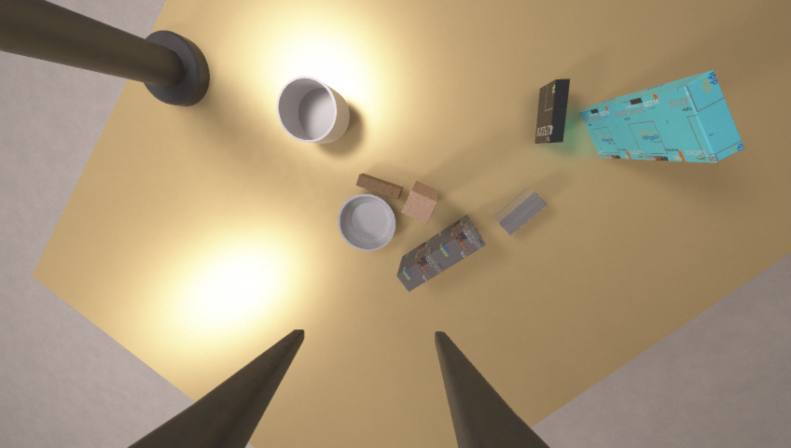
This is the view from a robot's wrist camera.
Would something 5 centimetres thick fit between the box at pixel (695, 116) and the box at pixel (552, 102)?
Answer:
No
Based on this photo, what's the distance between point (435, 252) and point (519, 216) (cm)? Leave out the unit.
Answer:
11
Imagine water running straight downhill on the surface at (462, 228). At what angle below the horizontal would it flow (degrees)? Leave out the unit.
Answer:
90
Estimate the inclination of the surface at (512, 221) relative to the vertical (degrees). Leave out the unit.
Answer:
90
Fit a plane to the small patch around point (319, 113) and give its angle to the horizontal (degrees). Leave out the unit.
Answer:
0
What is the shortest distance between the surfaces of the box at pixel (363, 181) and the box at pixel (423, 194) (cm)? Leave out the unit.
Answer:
1
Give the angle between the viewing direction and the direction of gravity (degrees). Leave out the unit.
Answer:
16
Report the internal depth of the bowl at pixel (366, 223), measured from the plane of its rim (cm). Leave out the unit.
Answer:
2
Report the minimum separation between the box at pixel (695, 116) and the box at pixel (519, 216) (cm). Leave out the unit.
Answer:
9
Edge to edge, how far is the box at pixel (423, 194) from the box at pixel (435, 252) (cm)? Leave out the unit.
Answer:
4
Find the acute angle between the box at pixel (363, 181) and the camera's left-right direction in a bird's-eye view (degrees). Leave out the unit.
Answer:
18
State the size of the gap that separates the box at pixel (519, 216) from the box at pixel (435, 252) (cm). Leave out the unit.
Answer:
3
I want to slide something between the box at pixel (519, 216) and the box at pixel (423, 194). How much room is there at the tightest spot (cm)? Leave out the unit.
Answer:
8
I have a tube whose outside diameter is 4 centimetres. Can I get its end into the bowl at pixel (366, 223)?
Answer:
Yes
